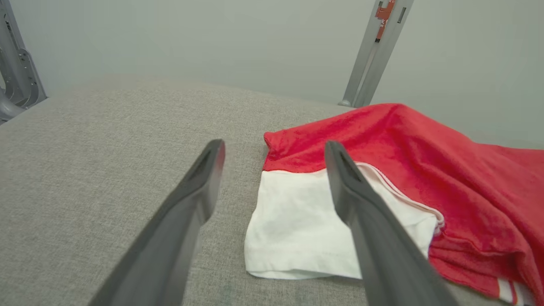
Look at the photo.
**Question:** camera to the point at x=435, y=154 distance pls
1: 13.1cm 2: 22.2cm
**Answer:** 2

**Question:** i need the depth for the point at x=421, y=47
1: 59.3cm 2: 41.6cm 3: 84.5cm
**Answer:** 1

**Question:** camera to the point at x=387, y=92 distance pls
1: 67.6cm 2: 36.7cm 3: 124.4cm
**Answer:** 1

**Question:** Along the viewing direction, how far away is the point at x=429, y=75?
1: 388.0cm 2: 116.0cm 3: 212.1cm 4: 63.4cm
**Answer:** 4

